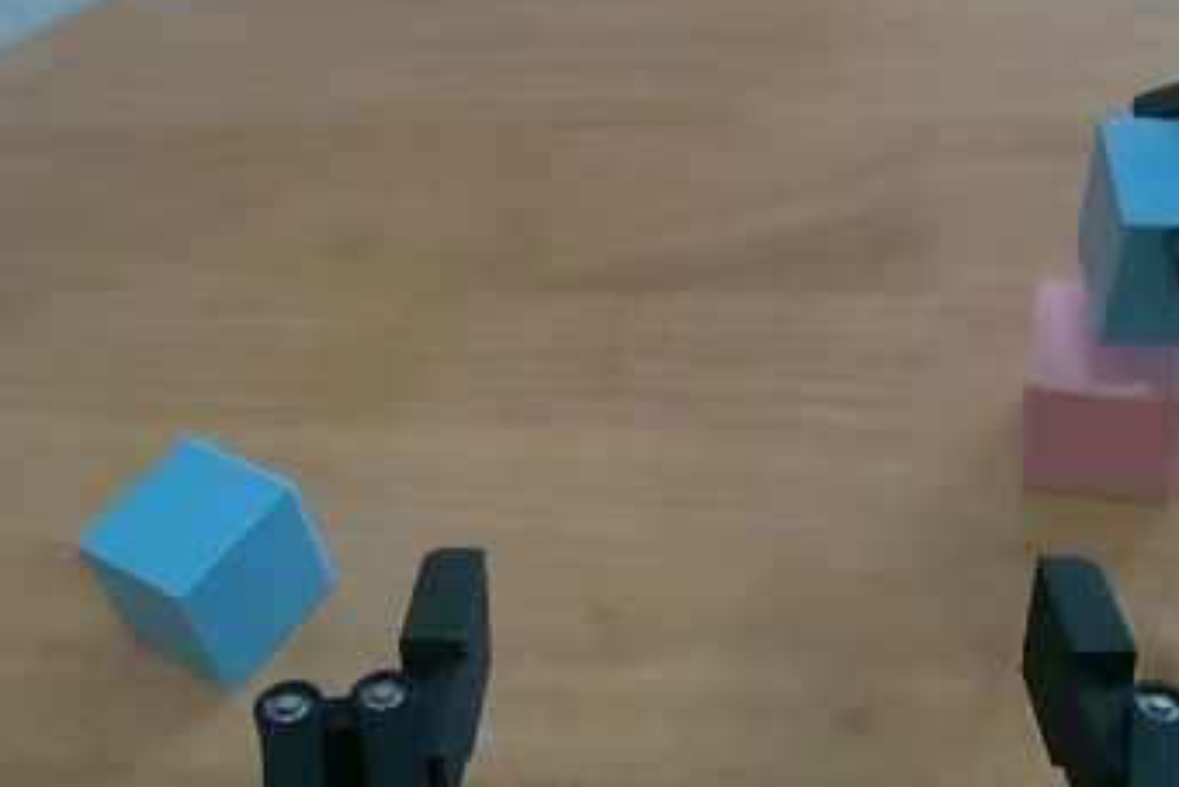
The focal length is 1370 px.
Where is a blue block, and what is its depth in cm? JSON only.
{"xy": [209, 563], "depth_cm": 24.7}
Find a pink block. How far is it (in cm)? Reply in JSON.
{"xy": [1100, 407], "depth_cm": 25.7}
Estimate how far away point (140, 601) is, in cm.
25.5
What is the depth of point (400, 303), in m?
0.35
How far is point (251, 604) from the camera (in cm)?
25.8
